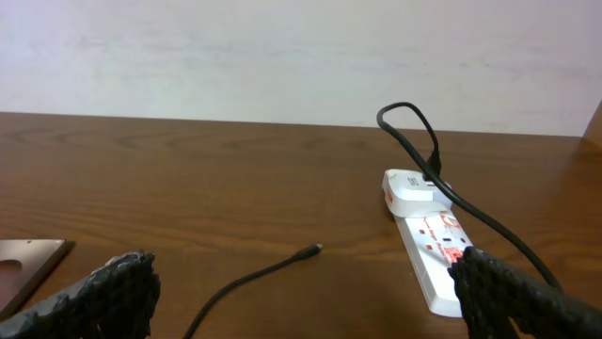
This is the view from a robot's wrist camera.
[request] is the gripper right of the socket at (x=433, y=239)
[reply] no
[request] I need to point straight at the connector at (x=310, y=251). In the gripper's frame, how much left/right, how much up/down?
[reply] 12mm to the right, then 137mm down
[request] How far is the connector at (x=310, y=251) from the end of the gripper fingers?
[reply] approximately 225mm
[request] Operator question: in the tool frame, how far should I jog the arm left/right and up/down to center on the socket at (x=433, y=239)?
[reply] 133mm to the right, then 118mm down
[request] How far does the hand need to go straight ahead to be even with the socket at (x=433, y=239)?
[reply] approximately 174mm
